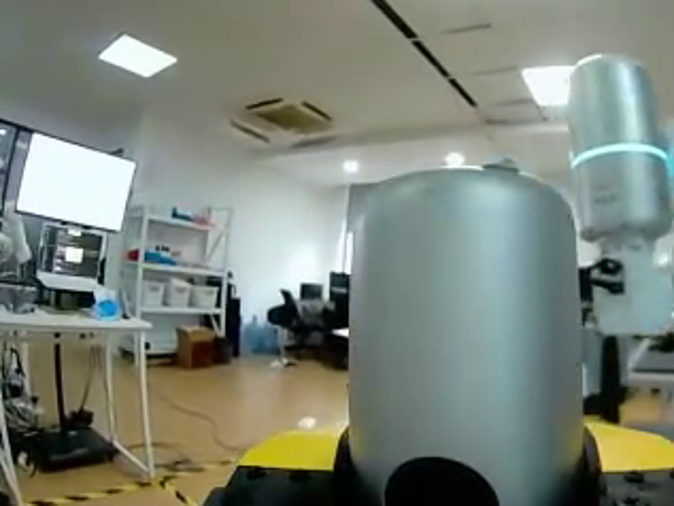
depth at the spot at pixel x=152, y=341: 4.51 metres
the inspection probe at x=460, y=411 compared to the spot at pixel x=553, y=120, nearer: the inspection probe at x=460, y=411
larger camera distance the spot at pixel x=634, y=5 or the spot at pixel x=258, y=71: the spot at pixel x=258, y=71
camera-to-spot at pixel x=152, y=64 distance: 3.43 metres
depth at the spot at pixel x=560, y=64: 2.70 metres
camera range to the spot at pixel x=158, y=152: 4.74 metres
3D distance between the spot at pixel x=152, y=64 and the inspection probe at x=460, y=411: 4.08 metres
